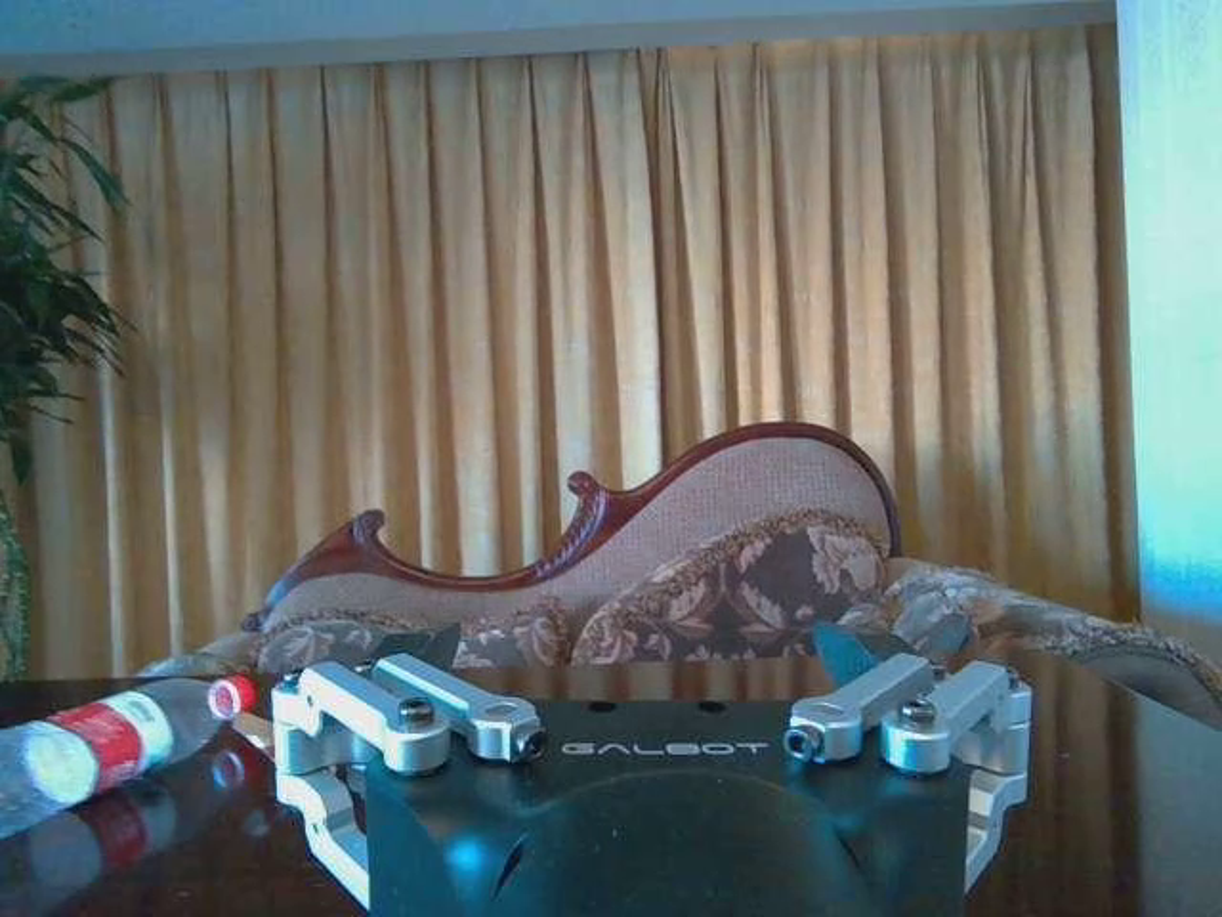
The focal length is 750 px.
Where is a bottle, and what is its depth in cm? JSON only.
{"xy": [62, 759], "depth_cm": 46.8}
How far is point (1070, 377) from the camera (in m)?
2.467
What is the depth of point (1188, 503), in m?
1.847
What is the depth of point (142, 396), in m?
2.501
